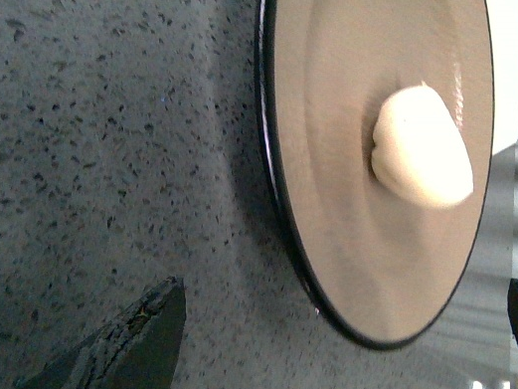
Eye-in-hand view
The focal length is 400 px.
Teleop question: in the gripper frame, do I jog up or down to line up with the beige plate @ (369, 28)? up
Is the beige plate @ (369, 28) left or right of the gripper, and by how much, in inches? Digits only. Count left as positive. -0.9
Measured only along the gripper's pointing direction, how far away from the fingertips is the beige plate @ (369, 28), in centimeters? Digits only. 13.8
